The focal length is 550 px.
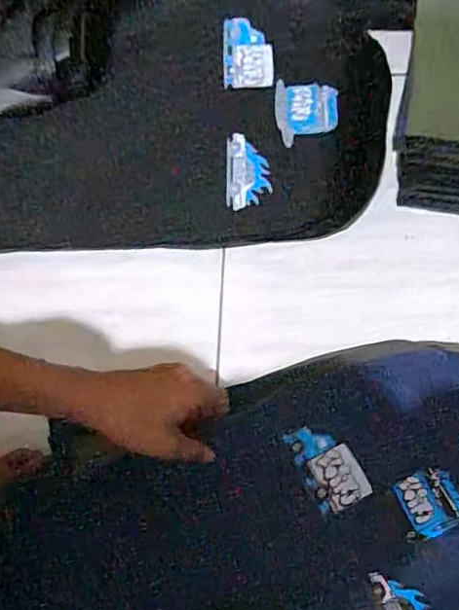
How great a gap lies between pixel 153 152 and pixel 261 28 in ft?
0.638

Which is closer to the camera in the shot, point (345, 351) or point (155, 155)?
point (345, 351)

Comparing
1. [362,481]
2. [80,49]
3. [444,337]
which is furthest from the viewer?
[80,49]

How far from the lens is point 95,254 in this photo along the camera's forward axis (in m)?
0.645

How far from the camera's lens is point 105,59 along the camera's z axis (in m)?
0.677

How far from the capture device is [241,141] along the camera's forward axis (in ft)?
2.118

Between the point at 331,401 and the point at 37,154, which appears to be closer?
the point at 331,401

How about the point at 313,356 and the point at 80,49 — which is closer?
the point at 313,356

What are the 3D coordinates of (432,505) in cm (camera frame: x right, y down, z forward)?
(19.3, 19.2, 47.7)

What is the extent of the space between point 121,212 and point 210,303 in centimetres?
14.7

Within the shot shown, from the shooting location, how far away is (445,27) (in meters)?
0.600

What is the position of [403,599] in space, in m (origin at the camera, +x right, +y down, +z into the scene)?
(0.158, 0.268, 0.443)

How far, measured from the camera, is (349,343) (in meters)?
0.559

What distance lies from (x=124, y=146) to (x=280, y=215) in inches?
7.58

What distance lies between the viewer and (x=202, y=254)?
0.628 meters

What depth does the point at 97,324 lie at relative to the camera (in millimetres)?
612

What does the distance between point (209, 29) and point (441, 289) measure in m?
0.399

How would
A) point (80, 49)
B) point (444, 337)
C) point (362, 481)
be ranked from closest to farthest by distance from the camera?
point (362, 481)
point (444, 337)
point (80, 49)

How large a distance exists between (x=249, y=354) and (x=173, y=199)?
0.650ft

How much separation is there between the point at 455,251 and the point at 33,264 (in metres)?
0.455

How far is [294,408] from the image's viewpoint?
0.534 meters

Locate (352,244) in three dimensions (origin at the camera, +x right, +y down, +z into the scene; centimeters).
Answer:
(13.6, -5.8, 60.1)

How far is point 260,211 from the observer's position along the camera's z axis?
0.621m
